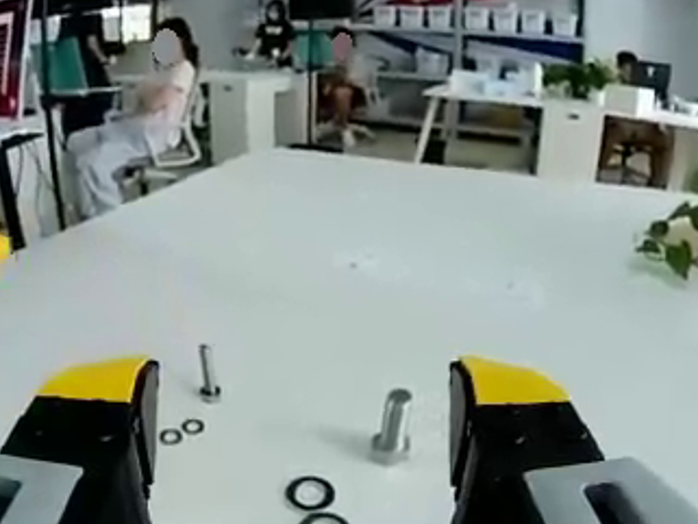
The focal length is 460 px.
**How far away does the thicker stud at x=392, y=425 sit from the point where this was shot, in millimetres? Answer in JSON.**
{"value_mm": 303}

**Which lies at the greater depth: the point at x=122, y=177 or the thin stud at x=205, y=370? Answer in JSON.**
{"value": "point at x=122, y=177"}

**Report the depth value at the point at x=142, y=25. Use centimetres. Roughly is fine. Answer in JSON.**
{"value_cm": 467}

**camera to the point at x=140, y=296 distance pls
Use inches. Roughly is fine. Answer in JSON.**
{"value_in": 20}

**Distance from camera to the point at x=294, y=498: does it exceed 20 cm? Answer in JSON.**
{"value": true}

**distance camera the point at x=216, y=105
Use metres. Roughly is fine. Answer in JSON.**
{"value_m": 3.70}

